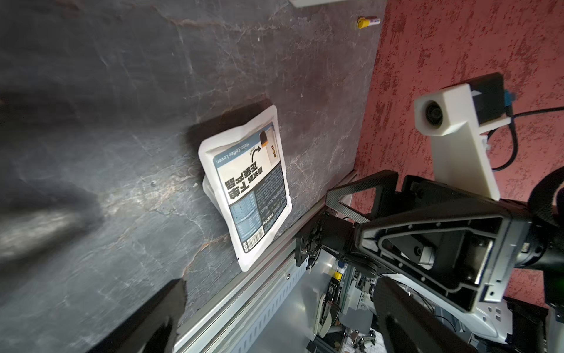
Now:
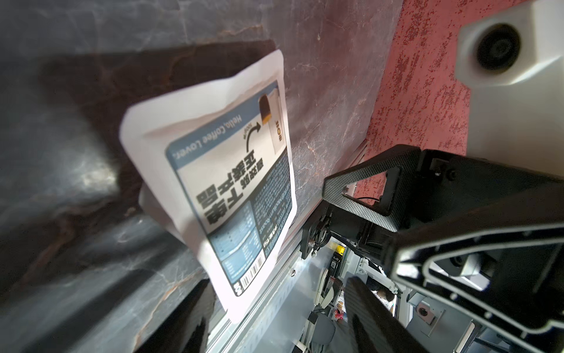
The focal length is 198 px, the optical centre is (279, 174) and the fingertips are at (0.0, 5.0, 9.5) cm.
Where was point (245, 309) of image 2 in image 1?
[250, 266]
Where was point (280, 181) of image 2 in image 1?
[276, 183]
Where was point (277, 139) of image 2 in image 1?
[272, 156]
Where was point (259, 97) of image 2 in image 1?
[260, 132]
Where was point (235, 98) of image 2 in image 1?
[246, 134]
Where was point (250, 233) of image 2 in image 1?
[253, 211]
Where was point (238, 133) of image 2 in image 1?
[246, 152]
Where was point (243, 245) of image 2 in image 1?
[249, 217]
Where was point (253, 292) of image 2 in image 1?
[255, 255]
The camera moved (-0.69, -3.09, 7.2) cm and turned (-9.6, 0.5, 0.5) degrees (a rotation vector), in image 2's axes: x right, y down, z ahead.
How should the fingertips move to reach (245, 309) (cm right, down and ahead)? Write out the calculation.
Match in image 1: (250, 266)
Lens distortion: small
Corrected for the turn = (250, 266) rotated by (9.6, -0.5, -0.5) degrees = (251, 229)
Parallax in y = 229 − 309 = -80 px
Pixels from centre = 229 − 174 = 55 px
Depth = (focal length × move down − pixels from centre × move ahead) / parallax = (198 × (-3.09) − 55 × 7.2) / (-80) = (-611.82 − 396) / (-80) = -1007.82 / (-80) = 12.6 cm
Right of the camera ≈ -2.2 cm
Down from the camera ≈ 8.0 cm
From the fingertips = (right, down, depth) − fingertips = (-2.2, 8.0, 12.6) − (0.0, 5.0, 9.5) = (-2.2, 3.0, 3.1) cm
Between the fingers? no
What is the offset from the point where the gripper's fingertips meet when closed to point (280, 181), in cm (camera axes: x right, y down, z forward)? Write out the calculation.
Match in image 1: (276, 183)
Lens distortion: small
Corrected for the turn = (276, 183) rotated by (9.6, -0.5, -0.5) degrees = (274, 150)
Parallax in y = 150 − 181 = -31 px
Pixels from centre = 150 − 174 = -24 px
Depth = (focal length × move down − pixels from centre × move ahead) / parallax = (198 × (-3.09) − (-24) × 7.2) / (-31) = (-611.82 − (-172.8)) / (-31) = -439.02 / (-31) = 14.2 cm
Right of the camera = (x − centre x) × depth / focal length = (280 − 279) × 14.2 / 198 = 0.1 cm
Down from the camera = (y − centre y) × depth / focal length = (181 − 174) × 14.2 / 198 = 0.5 cm
From the fingertips = (right, down, depth) − fingertips = (0.1, 0.5, 14.2) − (0.0, 5.0, 9.5) = (0.1, -4.5, 4.7) cm
Between the fingers? no
